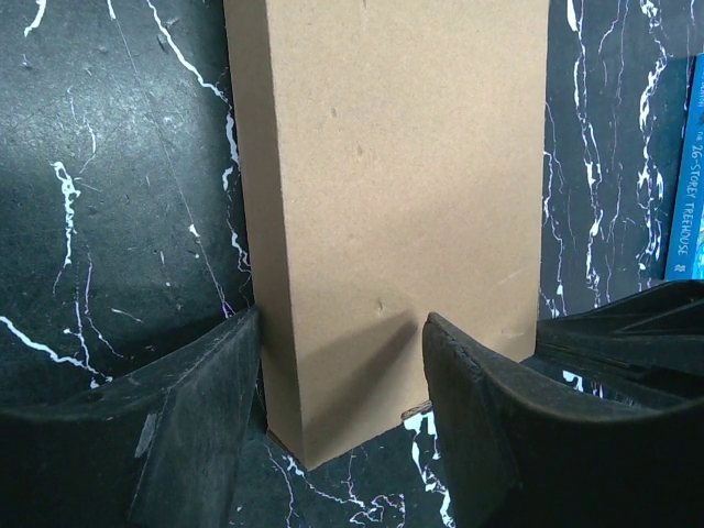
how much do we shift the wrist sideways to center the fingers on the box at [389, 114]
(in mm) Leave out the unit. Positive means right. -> 16
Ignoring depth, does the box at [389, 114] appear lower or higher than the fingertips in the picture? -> higher
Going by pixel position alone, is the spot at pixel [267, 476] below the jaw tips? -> yes
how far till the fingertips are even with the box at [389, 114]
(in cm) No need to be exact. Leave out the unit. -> 4
